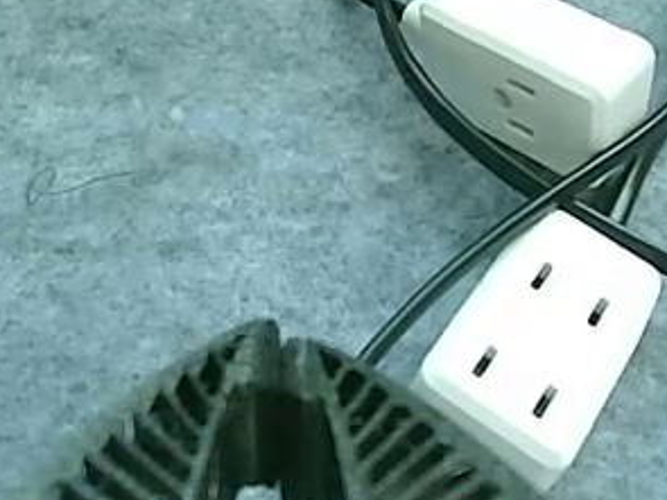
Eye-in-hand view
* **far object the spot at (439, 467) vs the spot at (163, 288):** the spot at (163, 288)
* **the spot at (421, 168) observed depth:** 9 inches
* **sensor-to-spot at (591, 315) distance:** 7 inches
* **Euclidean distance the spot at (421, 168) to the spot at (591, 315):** 2 inches
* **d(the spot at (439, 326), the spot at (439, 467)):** 4 inches
